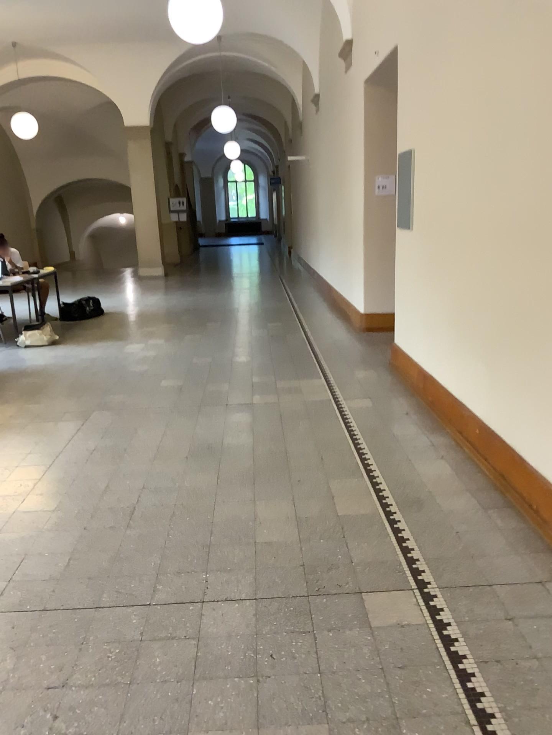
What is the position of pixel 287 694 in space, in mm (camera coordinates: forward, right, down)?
(1864, 39, 1022)

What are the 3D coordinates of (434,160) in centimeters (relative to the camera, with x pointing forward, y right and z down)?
(410, 107, -133)

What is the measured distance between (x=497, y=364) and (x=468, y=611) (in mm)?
1438

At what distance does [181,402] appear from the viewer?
4.73 m

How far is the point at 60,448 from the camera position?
389 centimetres

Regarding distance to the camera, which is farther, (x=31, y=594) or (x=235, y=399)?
(x=235, y=399)

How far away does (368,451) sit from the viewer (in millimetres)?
3693

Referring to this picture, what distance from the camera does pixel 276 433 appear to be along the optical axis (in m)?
4.04

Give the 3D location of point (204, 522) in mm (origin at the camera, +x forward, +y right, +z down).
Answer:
(2918, -337, 778)

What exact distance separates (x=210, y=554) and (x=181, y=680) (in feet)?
2.40

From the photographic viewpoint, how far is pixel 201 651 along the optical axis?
2057 mm

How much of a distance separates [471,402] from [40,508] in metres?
2.48

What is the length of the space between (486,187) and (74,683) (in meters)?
2.91

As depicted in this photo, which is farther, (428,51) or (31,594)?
(428,51)

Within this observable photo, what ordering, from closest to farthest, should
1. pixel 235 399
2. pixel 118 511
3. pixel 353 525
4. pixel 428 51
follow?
pixel 353 525 < pixel 118 511 < pixel 428 51 < pixel 235 399

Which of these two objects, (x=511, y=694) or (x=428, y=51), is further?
(x=428, y=51)

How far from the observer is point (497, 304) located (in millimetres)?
3178

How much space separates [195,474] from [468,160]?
7.69 feet

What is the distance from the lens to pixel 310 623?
2.17 m

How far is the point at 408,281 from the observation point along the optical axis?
499 centimetres

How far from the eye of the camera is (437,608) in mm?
2217

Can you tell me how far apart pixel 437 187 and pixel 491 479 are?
1.99 metres

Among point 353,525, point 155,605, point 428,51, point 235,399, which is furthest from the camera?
point 235,399
